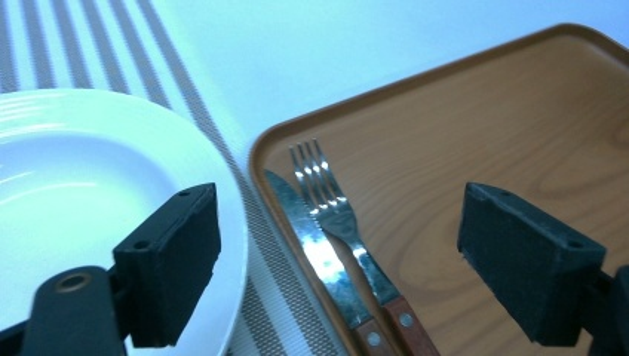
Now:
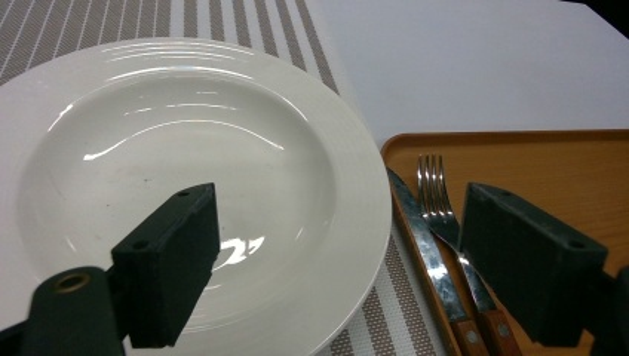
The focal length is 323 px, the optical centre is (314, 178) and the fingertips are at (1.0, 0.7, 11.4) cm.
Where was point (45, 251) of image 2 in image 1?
out of view
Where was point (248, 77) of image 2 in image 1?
[58, 125]
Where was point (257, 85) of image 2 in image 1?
[69, 130]
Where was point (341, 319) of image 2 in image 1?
out of view
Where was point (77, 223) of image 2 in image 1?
out of view
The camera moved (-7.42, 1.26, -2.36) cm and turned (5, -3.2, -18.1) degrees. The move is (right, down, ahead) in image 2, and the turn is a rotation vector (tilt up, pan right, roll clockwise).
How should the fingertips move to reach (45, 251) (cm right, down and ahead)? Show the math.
Same point in image 1: out of view, so can't triangulate
Depth by eye: about 13.6 cm
Right of the camera: about -11.5 cm
Down from the camera: about 3.1 cm
From the fingertips = (right, down, depth) - fingertips = (-11.5, 3.1, 13.6) - (1.0, 0.7, 11.4) = (-12.5, 2.4, 2.2) cm
If I closed now, would that point be between the fingertips? no
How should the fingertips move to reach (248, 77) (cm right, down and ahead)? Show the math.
Same point in image 1: (58, 125)
Lens distortion: small
Without the rotation = (58, 125) rotated by (-5, 3.2, 18.1) degrees = (113, 85)
Disparity in x = 113 - 248 = -135 px
Pixels from centre = 113 - 314 = -201 px
Depth = (focal length * move right - pixels from centre * move ahead) / disparity = (323 * (-7.42) - (-201) * (-2.36)) / (-135) = (-2396.66 - 474.36) / (-135) = -2871.02 / (-135) = 21.3 cm
Right of the camera = (x - centre x) * depth / focal length = (248 - 314) * 21.3 / 323 = -4.4 cm
Down from the camera = (y - centre y) * depth / focal length = (77 - 178) * 21.3 / 323 = -6.7 cm
From the fingertips = (right, down, depth) - fingertips = (-4.4, -6.7, 21.3) - (1.0, 0.7, 11.4) = (-5.4, -7.4, 9.9) cm
If I closed now, would that point be between the fingertips? no
